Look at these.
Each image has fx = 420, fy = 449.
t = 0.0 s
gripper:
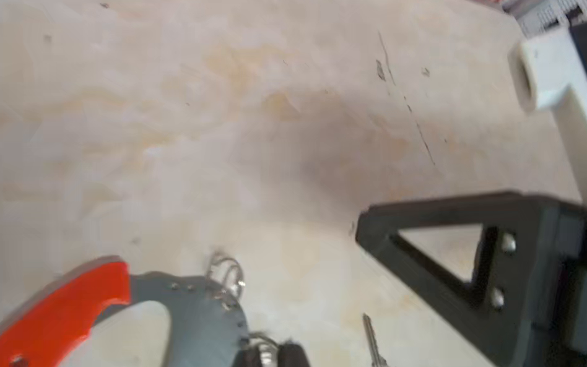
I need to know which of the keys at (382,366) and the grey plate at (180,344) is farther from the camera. the keys
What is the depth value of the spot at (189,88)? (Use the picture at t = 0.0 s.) 29 cm
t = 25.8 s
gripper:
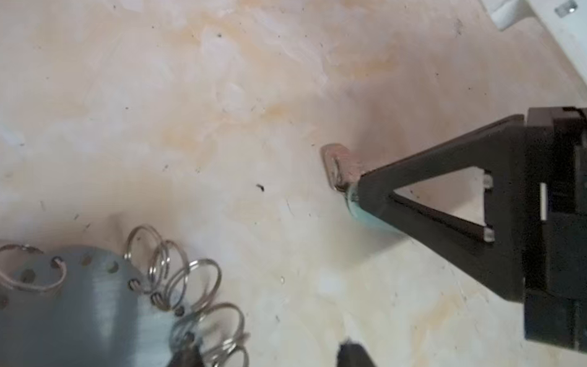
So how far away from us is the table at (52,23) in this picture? 17 cm
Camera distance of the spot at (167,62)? 19 cm
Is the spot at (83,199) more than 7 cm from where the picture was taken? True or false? true
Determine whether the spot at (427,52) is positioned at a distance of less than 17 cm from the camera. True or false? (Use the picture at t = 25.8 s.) false
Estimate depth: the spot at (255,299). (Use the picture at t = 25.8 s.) 18 cm
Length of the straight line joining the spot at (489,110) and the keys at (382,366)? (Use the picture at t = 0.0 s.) 34 cm
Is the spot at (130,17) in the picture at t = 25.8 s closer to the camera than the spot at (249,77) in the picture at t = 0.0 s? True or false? true
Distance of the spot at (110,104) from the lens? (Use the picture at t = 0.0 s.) 25 cm
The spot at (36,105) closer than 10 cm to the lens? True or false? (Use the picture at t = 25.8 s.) false
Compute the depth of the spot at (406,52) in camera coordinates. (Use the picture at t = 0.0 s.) 46 cm
